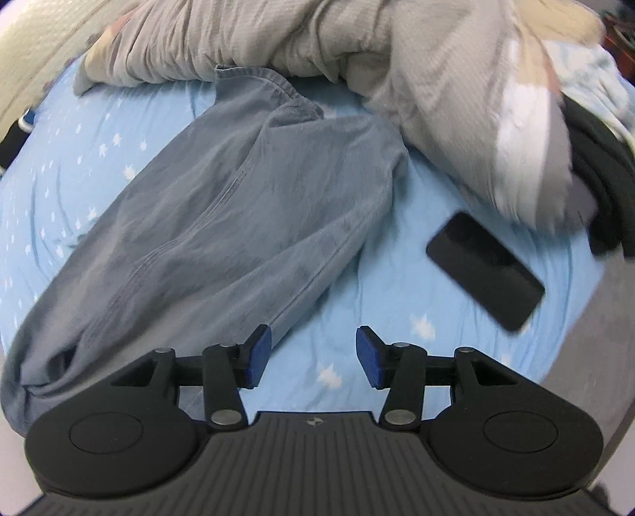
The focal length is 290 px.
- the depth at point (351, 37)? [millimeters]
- 259 millimeters
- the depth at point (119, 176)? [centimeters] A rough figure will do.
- 45 centimeters
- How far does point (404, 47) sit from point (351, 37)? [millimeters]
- 69 millimeters
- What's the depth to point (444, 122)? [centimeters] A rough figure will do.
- 24 centimeters
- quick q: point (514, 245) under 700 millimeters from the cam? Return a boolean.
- True
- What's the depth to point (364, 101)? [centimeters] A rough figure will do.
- 38 centimeters
